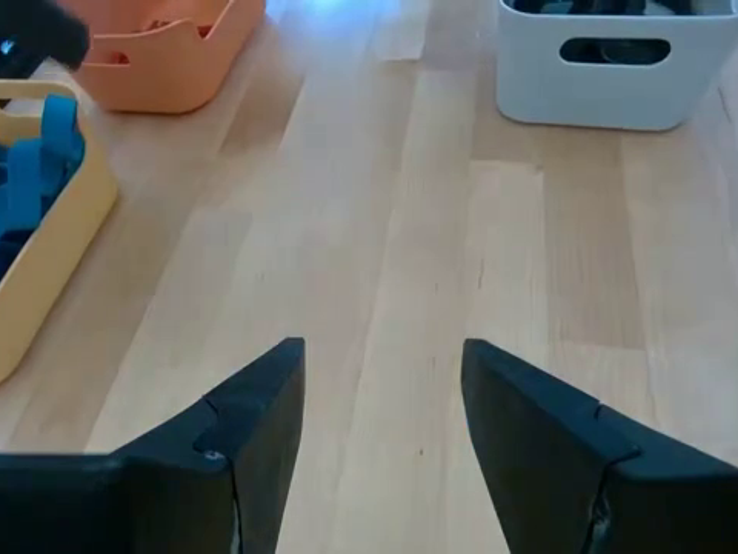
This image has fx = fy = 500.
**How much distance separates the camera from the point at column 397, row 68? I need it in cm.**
about 41.0 centimeters

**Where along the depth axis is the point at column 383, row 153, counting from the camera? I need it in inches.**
about 14.0 inches

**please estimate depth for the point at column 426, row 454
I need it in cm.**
about 24.0 centimeters

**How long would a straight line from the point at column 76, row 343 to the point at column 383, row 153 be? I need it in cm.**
about 23.7 centimeters

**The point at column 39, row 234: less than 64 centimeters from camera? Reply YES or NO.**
YES

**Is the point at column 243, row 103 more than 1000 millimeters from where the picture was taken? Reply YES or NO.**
NO

